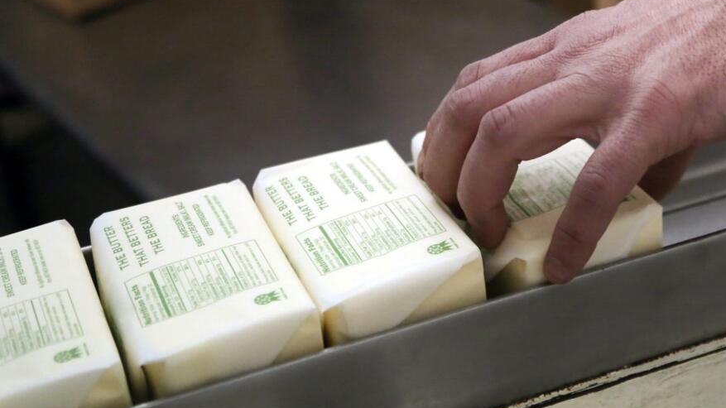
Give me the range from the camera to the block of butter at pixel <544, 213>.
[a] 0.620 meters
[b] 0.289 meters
[a] 0.620 meters
